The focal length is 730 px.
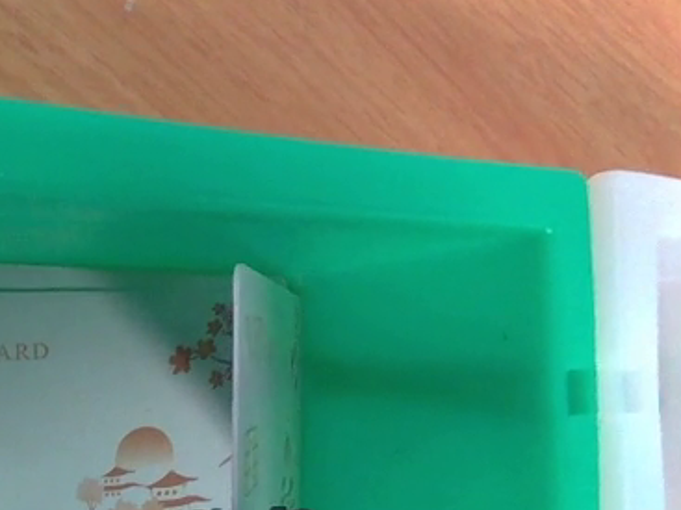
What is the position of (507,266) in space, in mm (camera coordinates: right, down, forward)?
(27, 2, 123)

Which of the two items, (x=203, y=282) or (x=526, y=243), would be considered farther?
(x=203, y=282)

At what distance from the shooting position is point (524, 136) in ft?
0.751

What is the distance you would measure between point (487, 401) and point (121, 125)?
7.7 centimetres

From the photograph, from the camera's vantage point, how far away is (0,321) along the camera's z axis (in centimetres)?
13.7

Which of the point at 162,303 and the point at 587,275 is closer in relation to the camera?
the point at 587,275

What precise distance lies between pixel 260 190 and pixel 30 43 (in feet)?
0.304

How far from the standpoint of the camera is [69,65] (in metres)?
0.158

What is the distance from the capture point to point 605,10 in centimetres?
25.4

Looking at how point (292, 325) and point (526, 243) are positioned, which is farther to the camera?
point (292, 325)

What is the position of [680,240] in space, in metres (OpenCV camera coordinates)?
(0.058, -0.002, 0.133)

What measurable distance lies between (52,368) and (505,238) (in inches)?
3.58

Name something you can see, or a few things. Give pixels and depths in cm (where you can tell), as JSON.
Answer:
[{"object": "white VIP card", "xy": [13, 431], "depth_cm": 13.6}, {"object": "upright card", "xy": [262, 394]}]

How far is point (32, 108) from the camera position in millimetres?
77

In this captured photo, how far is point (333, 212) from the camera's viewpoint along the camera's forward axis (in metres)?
0.098

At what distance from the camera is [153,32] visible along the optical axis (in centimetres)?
16.9

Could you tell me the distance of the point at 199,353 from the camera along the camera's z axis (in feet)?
0.521
